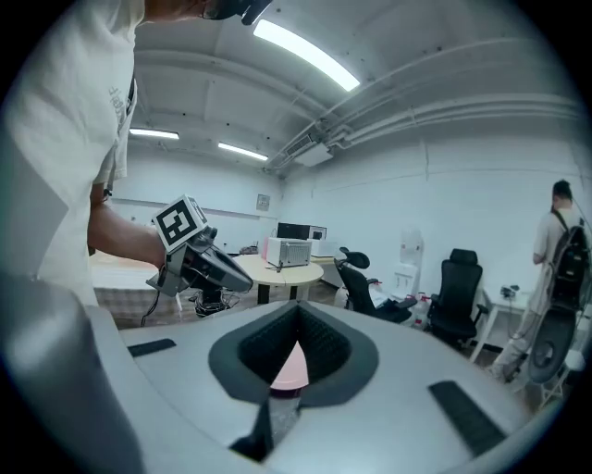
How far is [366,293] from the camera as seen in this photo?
903 millimetres

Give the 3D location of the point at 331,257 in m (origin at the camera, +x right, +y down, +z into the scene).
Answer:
(0.534, 0.373, 2.167)

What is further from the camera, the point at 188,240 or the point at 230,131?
the point at 230,131

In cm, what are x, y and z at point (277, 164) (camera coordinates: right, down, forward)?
(-65.9, -220.5, 410.1)

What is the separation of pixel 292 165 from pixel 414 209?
3.63 meters

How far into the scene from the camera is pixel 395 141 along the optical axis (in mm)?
1787

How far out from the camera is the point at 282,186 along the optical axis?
493.5cm

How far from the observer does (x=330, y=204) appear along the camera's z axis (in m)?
2.94

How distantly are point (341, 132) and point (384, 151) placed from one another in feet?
2.62

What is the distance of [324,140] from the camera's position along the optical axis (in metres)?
2.44

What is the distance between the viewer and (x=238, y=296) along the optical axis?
1.98 metres

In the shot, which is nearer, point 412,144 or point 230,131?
point 412,144

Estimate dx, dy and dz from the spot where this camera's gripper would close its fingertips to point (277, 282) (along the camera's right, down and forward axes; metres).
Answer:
(-0.142, 0.291, 0.849)

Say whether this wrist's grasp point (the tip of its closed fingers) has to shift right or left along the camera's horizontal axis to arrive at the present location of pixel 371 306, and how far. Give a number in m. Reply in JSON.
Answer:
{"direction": "right", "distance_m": 0.576}

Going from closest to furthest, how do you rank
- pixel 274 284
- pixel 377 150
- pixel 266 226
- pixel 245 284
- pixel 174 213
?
pixel 174 213 < pixel 245 284 < pixel 274 284 < pixel 377 150 < pixel 266 226

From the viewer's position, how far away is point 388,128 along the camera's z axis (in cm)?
149.5

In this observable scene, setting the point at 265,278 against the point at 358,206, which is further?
the point at 358,206

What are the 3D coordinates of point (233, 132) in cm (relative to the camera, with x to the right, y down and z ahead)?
(-157.7, -248.8, 280.0)

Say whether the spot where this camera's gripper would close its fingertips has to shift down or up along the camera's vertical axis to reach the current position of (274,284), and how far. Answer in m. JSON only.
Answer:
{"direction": "down", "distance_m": 0.303}

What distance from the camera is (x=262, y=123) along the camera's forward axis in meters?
2.56

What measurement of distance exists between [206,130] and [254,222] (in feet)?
9.75

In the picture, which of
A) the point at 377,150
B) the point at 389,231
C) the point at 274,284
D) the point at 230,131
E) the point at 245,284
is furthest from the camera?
the point at 230,131

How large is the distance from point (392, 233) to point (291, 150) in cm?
264.4

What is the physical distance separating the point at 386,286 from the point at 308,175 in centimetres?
326.5

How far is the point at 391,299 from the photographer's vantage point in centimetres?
147.6

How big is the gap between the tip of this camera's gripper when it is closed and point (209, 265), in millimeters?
154

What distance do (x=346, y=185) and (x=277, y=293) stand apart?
2.40m
